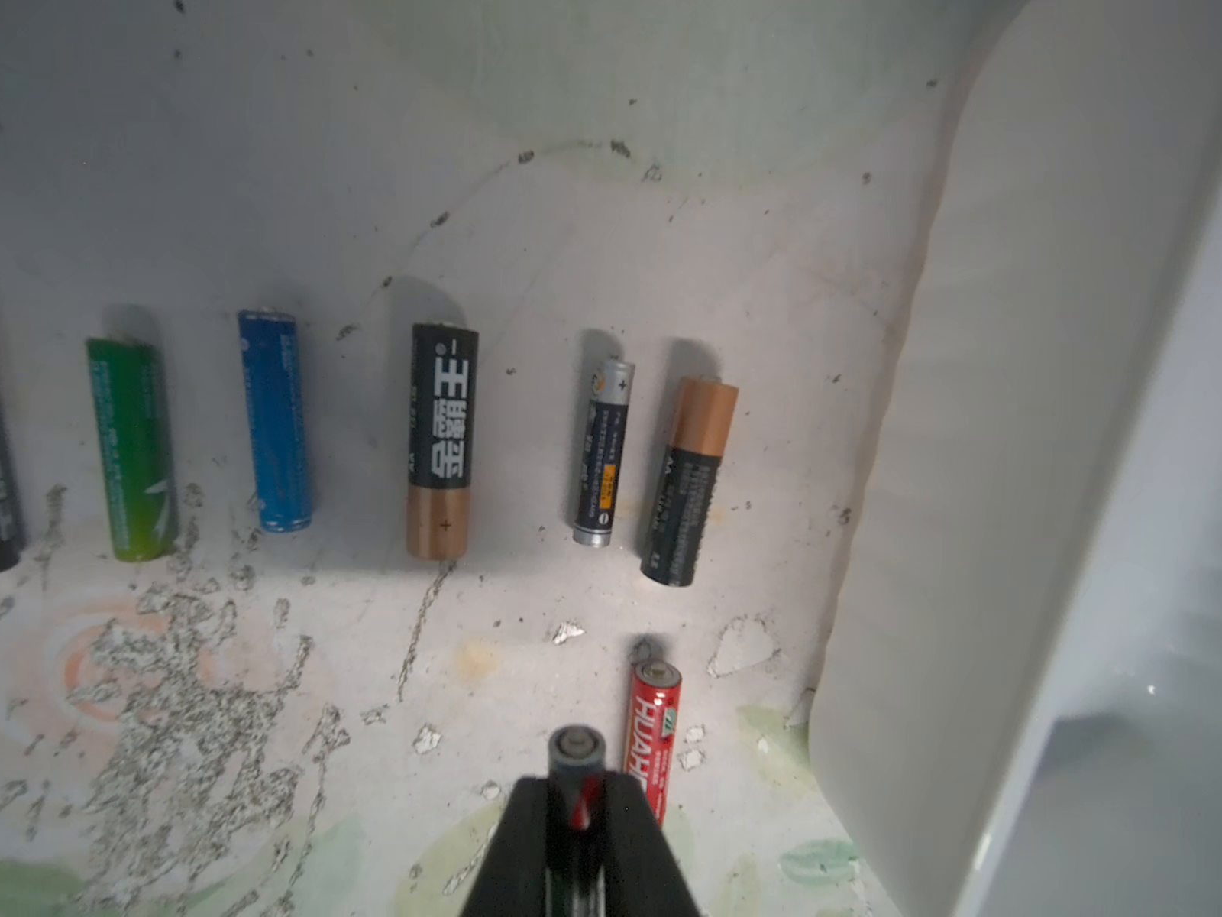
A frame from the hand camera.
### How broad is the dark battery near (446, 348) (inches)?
That'd be about 0.5 inches.

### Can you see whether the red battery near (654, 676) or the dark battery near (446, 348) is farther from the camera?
That's the red battery.

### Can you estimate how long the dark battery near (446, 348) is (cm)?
It's 4.9 centimetres long.

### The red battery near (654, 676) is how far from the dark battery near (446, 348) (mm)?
It comes to 97 millimetres.

